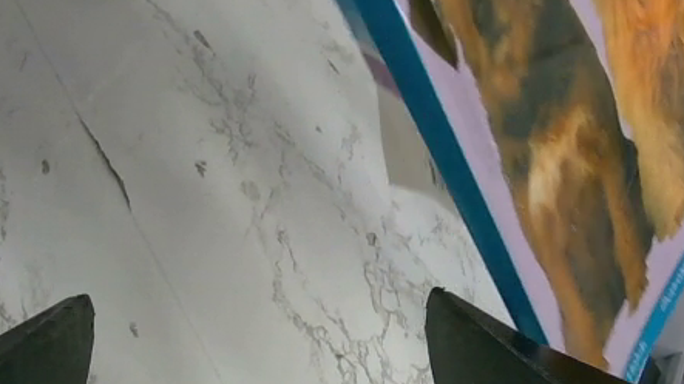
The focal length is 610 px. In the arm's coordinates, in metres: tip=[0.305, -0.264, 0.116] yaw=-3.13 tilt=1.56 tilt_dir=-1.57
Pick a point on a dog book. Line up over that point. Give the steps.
Dog book: at (567, 90)
Where the gripper would land: (258, 310)
Offset right in the picture ≈ 0.012 m
Offset up in the picture ≈ 0.013 m
Picture right, in the arm's axes = (cos(yaw), sin(yaw)) = (cos(-3.13), sin(-3.13)) = (-1.000, -0.012)
Picture up, in the arm's axes = (-sin(yaw), cos(yaw)) = (0.012, -1.000)
Move = offset right * picture right + offset up * picture up = 0.012 * (-1.000, -0.012) + 0.013 * (0.012, -1.000) = (-0.012, -0.013) m
Target = tip + move = (0.305, -0.264) + (-0.012, -0.013) = (0.293, -0.277) m
Length of the move = sqrt((-0.012)^2 + (-0.013)^2) = 0.018 m
Lined up to begin with (within 0.02 m)? 0.018 < 0.02, so yes
